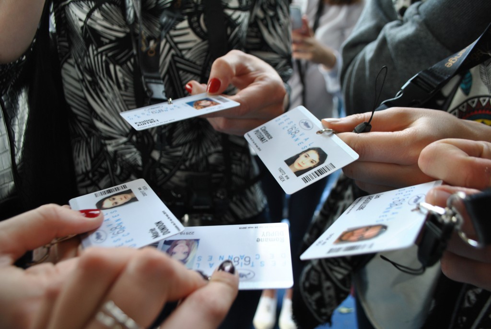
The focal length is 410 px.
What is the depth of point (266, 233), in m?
0.271
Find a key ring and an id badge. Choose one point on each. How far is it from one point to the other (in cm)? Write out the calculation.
Key ring: at (463, 216), depth ≈ 20.9 cm
Id badge: at (374, 225), depth ≈ 23.1 cm
Gap in the image plane ≈ 3.9 cm
Depth gap = 23.1 - 20.9 = 2.2 cm
Straight-line distance = sqrt(gap in the image plane^2 + depth gap^2) = sqrt(3.9^2 + 2.2^2) = 4.5 cm
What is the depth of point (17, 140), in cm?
29.9
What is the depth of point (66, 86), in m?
0.345
